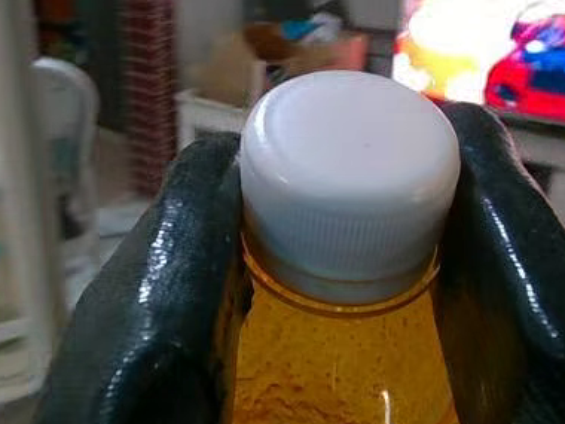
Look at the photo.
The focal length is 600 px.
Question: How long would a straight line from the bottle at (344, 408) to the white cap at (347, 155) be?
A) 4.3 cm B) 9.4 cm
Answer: A) 4.3 cm

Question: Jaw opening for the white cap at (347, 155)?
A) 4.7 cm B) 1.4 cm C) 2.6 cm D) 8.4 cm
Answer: C) 2.6 cm

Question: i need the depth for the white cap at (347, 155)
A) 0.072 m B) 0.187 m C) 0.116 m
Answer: A) 0.072 m

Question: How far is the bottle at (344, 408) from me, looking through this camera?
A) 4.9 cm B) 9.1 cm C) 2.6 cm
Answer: B) 9.1 cm

